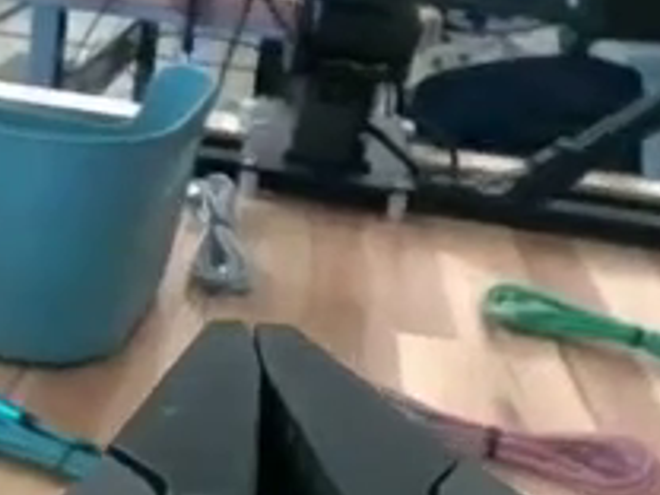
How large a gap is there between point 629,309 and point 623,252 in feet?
0.36

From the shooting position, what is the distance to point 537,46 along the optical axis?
214.4 centimetres

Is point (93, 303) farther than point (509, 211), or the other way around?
point (509, 211)

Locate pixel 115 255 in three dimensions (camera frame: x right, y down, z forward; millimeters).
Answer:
(-96, 4, 453)

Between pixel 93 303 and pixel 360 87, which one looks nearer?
pixel 93 303

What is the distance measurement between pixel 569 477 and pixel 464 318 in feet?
0.53

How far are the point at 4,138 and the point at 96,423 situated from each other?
12.9 cm

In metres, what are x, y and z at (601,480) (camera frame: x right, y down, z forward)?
(0.113, 0.099, 0.466)

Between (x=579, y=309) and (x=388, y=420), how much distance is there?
1.849 feet

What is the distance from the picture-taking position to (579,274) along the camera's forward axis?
714 millimetres

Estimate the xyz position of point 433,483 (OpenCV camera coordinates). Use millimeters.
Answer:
(7, 16, 74)

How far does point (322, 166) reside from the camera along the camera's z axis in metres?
0.77

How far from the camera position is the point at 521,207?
0.78 metres

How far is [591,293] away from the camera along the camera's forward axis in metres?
0.69

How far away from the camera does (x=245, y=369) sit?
0.307 ft

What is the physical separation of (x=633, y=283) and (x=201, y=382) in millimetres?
662

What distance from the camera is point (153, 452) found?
0.244 feet

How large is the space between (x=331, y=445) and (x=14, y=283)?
388 mm

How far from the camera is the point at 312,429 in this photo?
3.21 inches

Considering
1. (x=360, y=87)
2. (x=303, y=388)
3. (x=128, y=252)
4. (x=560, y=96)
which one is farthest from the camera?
(x=560, y=96)

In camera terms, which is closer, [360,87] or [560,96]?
[360,87]

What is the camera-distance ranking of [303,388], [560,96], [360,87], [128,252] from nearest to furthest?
[303,388] → [128,252] → [360,87] → [560,96]

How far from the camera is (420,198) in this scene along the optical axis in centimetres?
77.5
